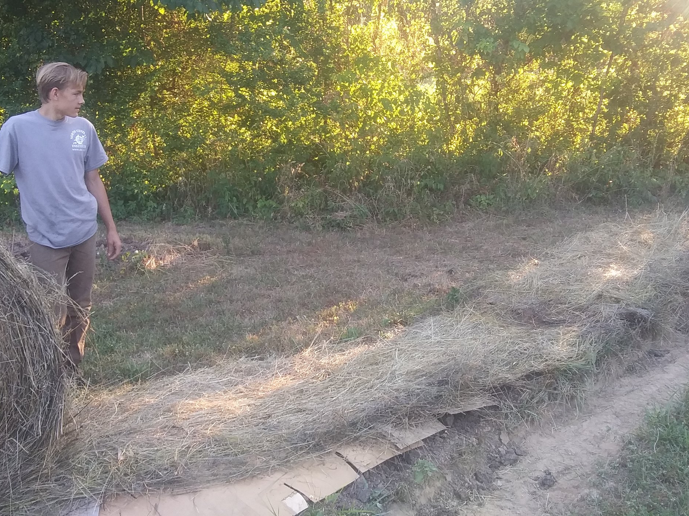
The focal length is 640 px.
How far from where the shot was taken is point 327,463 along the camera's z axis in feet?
11.0

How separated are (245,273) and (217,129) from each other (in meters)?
3.34

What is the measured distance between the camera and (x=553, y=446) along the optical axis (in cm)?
384

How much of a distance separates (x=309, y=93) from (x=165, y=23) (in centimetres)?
215

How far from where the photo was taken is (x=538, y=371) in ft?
14.0

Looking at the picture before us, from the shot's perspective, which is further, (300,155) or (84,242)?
(300,155)

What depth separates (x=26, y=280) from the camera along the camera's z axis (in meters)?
2.79

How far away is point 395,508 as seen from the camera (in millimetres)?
3210

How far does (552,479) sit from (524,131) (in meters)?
6.95

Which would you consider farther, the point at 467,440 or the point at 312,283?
the point at 312,283

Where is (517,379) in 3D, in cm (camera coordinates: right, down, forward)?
(110, 78, 419)

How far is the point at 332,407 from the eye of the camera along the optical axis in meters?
3.71

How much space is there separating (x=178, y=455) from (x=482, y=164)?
22.8 feet

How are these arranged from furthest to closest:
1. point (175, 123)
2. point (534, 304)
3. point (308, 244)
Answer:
1. point (175, 123)
2. point (308, 244)
3. point (534, 304)

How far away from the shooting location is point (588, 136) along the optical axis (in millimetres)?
10065

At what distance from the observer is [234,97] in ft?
29.2

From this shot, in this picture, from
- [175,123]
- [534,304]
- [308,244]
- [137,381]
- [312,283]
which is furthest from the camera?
[175,123]

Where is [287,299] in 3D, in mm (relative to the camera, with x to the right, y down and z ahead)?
(-509, 368, 5706)

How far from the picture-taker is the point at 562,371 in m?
4.32

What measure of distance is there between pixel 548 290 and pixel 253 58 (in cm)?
510

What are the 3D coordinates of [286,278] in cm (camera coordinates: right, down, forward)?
(-57, 20, 630)

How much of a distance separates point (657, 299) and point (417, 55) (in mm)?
5568

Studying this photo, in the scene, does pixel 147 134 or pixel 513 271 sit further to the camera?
pixel 147 134
